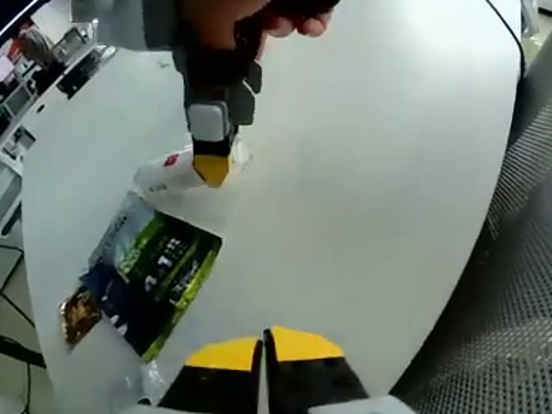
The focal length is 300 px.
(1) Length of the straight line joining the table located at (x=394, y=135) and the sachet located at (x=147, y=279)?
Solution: 0.236m
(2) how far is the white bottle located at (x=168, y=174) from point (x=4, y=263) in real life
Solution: 2.549m
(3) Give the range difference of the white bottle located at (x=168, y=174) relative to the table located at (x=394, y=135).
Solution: 0.038m
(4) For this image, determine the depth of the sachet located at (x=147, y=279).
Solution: 0.235m
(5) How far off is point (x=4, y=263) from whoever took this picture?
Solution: 1.649m
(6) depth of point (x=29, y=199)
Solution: 0.495m
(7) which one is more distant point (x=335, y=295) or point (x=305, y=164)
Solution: point (x=305, y=164)
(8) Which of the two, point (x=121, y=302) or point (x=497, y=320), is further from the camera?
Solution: point (x=121, y=302)
